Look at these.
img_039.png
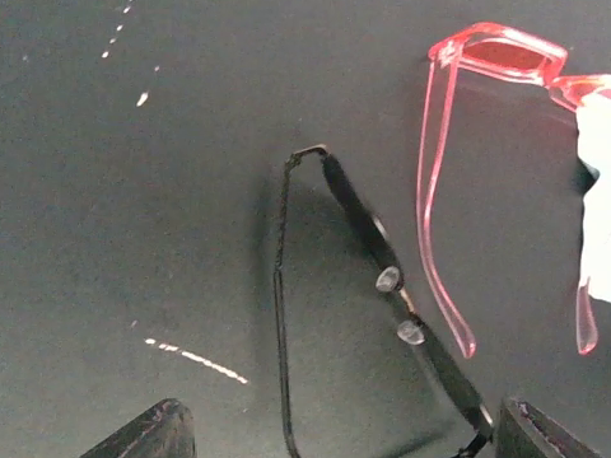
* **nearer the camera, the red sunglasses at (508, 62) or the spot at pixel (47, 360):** the spot at pixel (47, 360)
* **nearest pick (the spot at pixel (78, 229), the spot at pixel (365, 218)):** the spot at pixel (78, 229)
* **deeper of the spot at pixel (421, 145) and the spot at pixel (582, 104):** the spot at pixel (582, 104)
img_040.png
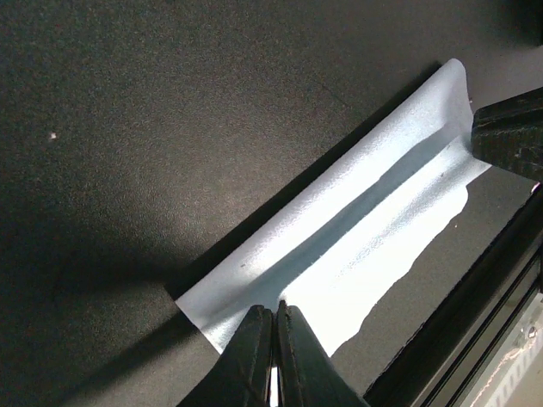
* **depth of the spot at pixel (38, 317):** 0.08m
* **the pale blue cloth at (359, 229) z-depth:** 0.12m
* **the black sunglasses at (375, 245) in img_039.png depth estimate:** 0.22m
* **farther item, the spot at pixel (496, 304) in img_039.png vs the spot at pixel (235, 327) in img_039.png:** the spot at pixel (496, 304) in img_039.png
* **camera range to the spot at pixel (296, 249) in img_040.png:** 0.11m
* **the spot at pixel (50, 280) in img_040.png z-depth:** 0.08m
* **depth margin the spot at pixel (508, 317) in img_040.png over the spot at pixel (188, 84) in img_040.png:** 0.16m
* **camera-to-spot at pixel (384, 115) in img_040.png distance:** 0.12m
